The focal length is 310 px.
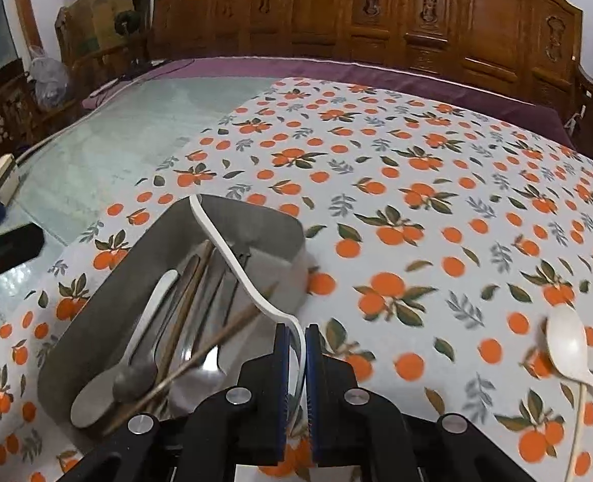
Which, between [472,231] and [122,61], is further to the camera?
[122,61]

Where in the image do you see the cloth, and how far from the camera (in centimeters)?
(452, 199), 30.8 centimeters

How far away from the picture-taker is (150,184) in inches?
14.60

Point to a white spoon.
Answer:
(569,347)

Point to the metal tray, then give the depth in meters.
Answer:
(95,322), 0.192 meters

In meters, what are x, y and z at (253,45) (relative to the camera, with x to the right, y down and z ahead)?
(-0.196, -0.906, 1.243)

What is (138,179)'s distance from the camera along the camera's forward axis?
38.8 centimetres

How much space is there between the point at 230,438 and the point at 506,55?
1260 mm

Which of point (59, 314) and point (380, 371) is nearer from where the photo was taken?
point (380, 371)

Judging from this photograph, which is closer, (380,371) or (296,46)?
(380,371)

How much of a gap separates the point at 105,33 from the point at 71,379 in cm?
189.6

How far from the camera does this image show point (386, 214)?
0.977 ft

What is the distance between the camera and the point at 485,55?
2.699 feet

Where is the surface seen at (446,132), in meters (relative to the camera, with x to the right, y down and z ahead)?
(0.224, -0.165, 0.415)

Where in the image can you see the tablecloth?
(426, 158)

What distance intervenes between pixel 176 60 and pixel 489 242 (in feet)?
5.905

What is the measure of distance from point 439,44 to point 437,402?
1.173 m

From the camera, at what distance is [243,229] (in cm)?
26.3

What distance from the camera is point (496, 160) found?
0.362 meters

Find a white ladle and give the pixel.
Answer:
(227, 250)

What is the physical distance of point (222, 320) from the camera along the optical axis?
226 mm

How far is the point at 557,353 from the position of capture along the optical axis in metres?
0.166
